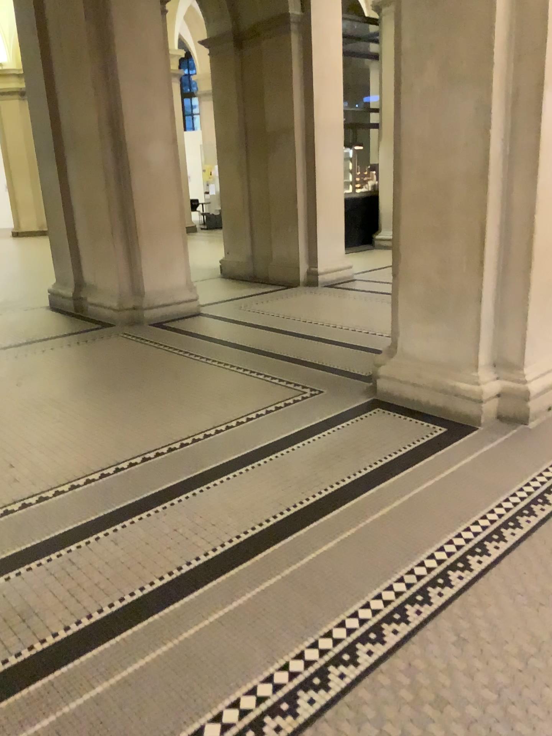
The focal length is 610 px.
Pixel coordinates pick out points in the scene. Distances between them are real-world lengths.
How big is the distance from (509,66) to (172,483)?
263cm

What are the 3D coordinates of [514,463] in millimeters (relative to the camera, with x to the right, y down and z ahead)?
(1158, 497, 2939)

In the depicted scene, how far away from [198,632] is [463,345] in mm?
2230

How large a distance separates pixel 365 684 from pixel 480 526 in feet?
3.15

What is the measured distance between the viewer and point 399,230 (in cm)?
357

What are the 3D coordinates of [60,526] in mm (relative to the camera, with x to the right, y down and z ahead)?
(-913, 708, 2592)

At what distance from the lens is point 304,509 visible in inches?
103

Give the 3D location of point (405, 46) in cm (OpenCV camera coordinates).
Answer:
(71, -170, 329)

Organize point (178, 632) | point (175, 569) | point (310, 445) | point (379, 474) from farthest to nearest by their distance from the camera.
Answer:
point (310, 445), point (379, 474), point (175, 569), point (178, 632)

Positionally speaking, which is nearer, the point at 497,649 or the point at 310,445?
the point at 497,649

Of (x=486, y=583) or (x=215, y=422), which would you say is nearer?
(x=486, y=583)

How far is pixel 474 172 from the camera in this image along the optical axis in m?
3.17

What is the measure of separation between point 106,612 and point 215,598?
0.37 m

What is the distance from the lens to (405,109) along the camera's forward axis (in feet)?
11.0

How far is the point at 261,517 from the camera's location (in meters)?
2.58

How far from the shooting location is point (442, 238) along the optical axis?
134 inches

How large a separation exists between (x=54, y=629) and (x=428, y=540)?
1.37 metres

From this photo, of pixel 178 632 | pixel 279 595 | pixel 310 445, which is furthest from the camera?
pixel 310 445

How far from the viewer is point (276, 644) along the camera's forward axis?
1874mm

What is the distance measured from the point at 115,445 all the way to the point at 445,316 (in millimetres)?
2010

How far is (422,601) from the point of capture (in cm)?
204

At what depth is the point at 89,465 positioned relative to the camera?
314 cm
